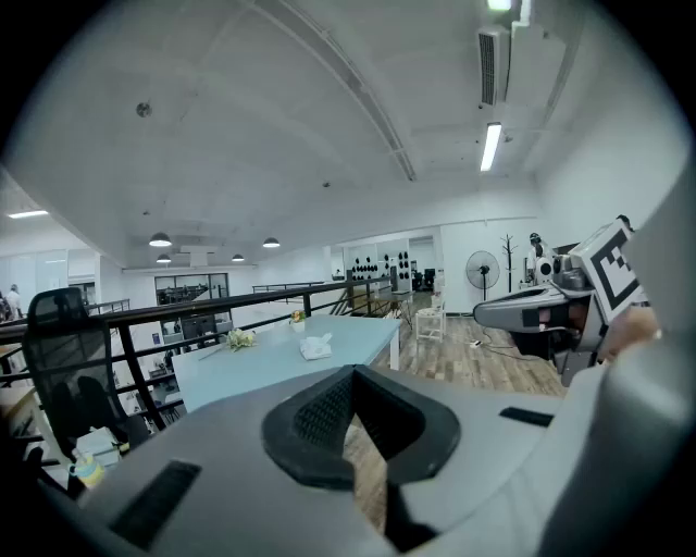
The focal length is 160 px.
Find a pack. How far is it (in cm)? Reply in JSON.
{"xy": [317, 346], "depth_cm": 66.4}
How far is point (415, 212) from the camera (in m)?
3.55
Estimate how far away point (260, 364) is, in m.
0.57
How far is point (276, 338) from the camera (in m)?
0.88
